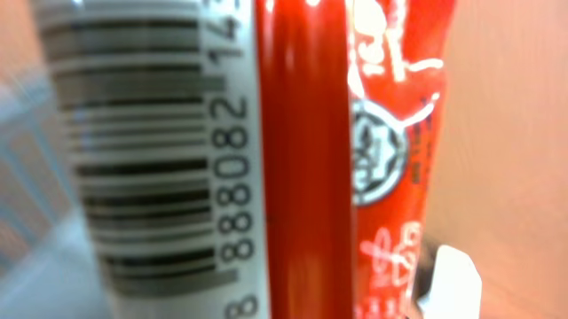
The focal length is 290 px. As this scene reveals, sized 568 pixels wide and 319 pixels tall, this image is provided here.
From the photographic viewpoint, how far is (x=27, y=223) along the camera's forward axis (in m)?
0.386

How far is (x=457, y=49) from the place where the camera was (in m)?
0.425

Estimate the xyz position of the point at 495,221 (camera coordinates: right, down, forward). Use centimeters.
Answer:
(43.4, 12.7, 58.6)

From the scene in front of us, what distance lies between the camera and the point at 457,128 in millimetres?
498

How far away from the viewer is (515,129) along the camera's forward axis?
1.518ft

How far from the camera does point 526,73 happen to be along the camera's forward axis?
1.345 feet

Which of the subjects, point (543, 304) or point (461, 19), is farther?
point (543, 304)

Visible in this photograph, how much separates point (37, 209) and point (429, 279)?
728 millimetres

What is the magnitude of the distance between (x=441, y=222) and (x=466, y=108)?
0.955 ft

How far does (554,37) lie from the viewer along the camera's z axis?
373 millimetres

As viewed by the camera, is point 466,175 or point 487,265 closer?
point 466,175

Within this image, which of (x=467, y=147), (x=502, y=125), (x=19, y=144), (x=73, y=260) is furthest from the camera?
(x=467, y=147)

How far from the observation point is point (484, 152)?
1.661 feet

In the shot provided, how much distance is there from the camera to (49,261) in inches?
16.57

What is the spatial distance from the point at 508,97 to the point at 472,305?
41.8 cm

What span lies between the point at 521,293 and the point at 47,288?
37.60 inches

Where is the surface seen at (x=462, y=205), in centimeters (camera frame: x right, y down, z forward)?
(37.0, 9.4, 59.4)

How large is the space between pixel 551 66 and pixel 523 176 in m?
0.202

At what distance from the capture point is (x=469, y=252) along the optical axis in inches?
26.27

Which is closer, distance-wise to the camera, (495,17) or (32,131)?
(32,131)

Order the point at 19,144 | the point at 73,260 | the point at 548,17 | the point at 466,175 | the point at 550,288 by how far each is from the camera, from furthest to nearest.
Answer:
the point at 550,288
the point at 466,175
the point at 73,260
the point at 548,17
the point at 19,144

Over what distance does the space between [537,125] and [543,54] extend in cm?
11.4

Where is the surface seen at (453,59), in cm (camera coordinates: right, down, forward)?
(25.7, -15.3, 43.6)
